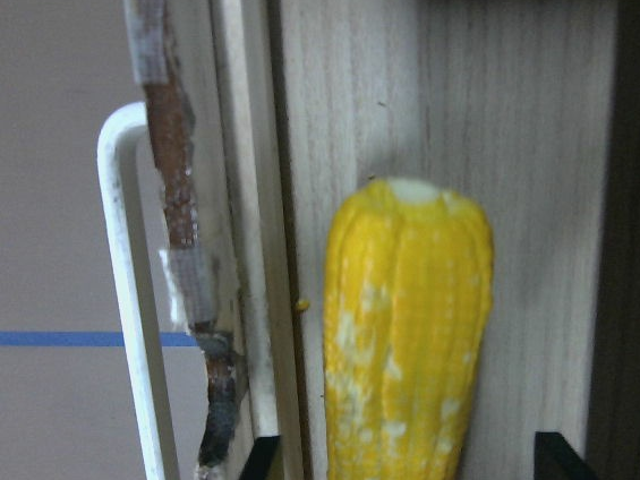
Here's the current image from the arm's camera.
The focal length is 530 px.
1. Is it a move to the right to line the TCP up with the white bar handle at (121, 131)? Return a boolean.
false
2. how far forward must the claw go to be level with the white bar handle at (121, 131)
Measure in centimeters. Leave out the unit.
1.7
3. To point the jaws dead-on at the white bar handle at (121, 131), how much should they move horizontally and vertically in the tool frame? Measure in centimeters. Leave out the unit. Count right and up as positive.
(-9.0, 9.9)
